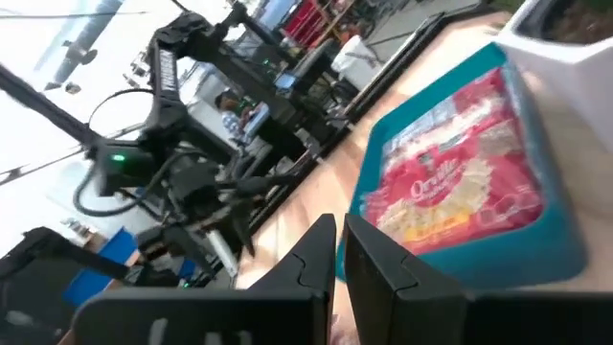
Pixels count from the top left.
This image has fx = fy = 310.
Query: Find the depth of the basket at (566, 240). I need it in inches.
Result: approx. 7.4 inches
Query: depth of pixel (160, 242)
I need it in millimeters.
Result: approx. 395 millimeters
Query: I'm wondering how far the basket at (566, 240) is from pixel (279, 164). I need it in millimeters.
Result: approx. 1136 millimeters
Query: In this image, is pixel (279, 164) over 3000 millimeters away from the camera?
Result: no
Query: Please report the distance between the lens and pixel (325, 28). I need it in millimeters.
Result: approx. 4074 millimeters
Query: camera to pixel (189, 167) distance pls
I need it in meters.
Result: approx. 0.438 meters
